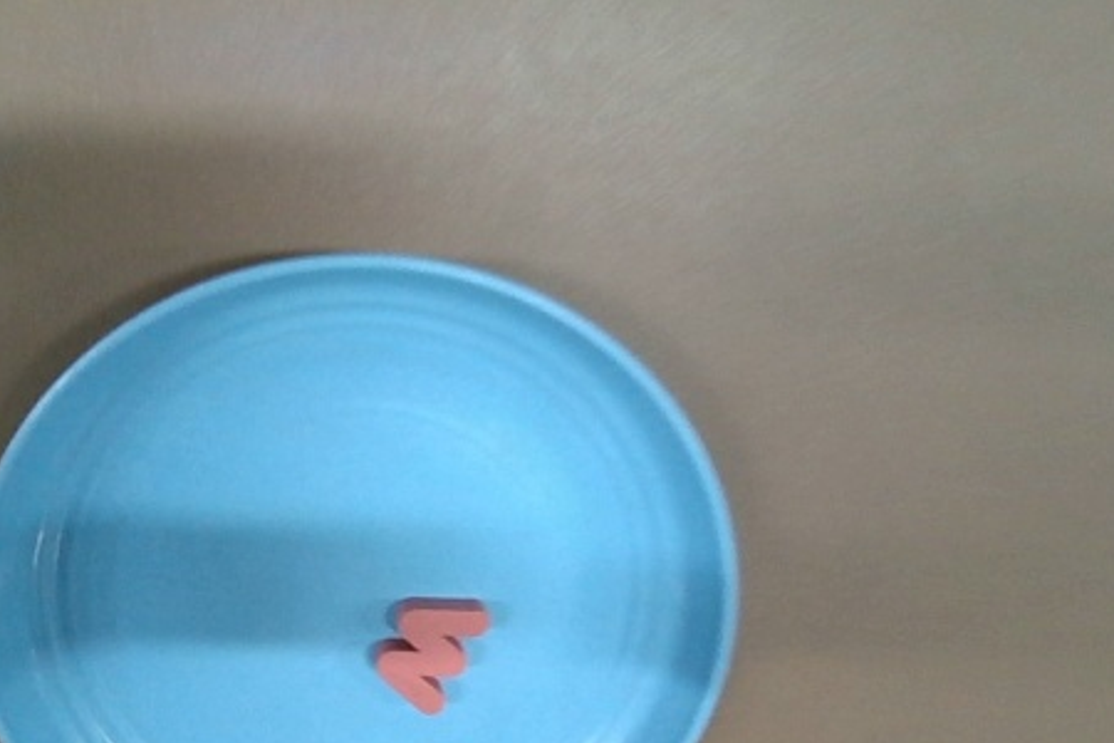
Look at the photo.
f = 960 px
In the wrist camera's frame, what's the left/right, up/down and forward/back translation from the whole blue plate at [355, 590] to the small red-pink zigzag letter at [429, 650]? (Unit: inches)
right 0.8, down 0.7 and forward 0.1
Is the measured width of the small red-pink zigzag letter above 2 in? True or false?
false
